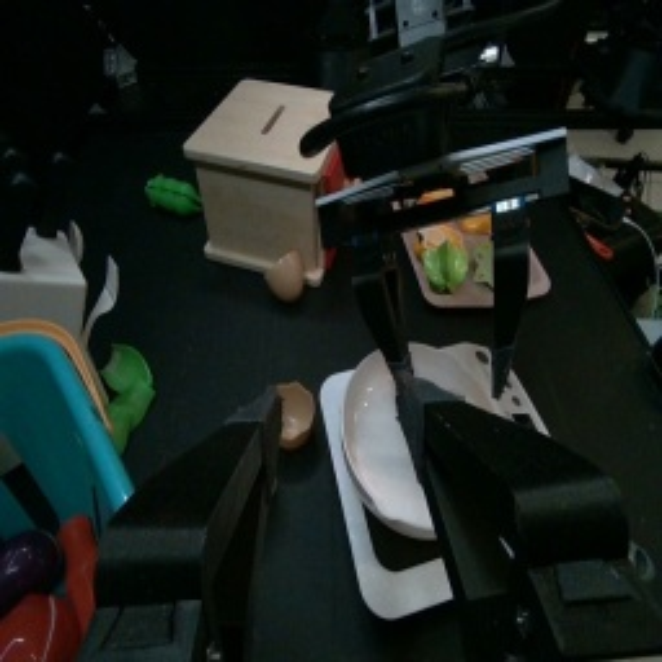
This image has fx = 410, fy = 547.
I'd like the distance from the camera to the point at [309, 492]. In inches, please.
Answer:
about 13.2 inches
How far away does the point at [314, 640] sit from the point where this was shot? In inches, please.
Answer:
about 10.9 inches
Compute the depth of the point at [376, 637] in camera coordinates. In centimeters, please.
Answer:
about 27.7 centimeters
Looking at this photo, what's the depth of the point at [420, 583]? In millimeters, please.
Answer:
about 281 millimeters
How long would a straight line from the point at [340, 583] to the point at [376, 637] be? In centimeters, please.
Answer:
about 3.7 centimeters
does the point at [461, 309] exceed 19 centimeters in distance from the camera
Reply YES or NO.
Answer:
YES
